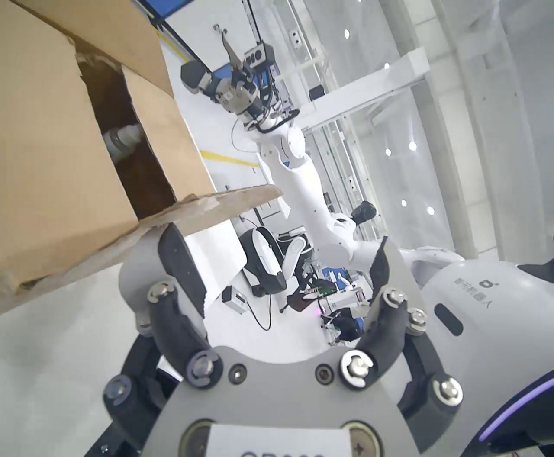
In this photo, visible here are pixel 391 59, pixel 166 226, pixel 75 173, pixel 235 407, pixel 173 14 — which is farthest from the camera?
pixel 391 59

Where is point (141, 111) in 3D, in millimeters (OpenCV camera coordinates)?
(-183, -153, 259)

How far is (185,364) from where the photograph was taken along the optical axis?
0.212ft

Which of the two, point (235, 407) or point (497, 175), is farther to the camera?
point (497, 175)

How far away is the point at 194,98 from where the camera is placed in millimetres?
2604

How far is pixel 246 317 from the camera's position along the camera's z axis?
2.027 metres

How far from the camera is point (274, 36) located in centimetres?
478.9

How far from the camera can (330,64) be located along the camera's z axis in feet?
16.334

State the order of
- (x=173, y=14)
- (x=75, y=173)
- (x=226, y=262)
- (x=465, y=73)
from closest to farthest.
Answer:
(x=75, y=173) < (x=226, y=262) < (x=173, y=14) < (x=465, y=73)

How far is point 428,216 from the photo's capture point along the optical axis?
570.6 centimetres

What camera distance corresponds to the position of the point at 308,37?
187.21 inches

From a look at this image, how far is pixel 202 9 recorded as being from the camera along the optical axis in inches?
84.77

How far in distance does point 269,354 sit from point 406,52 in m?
6.133

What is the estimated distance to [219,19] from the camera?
7.716 ft

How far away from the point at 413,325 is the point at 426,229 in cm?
720.6

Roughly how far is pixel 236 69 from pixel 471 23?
5576 millimetres

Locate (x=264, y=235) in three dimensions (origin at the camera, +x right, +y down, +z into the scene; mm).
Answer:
(-200, 81, 2409)

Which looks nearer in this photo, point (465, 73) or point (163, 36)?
point (163, 36)

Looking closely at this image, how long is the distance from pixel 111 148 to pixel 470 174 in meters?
6.154

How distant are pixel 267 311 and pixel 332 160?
5.338 meters

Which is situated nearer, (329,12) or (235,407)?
(235,407)

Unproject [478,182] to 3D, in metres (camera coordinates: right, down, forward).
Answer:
(4.437, -1.045, 4.408)

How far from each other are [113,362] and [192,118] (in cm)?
270.2
